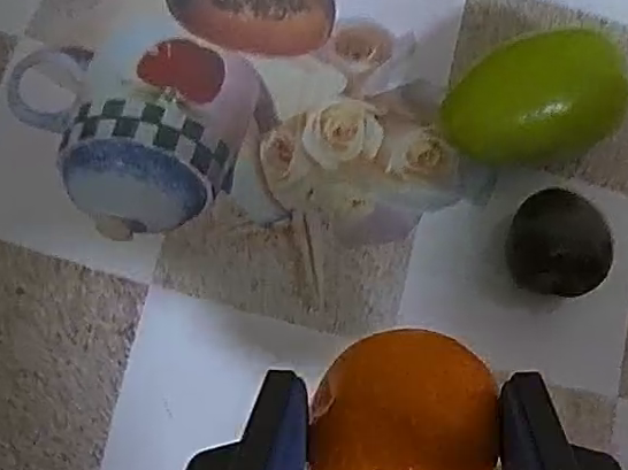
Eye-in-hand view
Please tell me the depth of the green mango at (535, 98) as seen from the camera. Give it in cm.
Roughly 17.8 cm from the viewpoint.
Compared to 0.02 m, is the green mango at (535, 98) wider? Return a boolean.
true
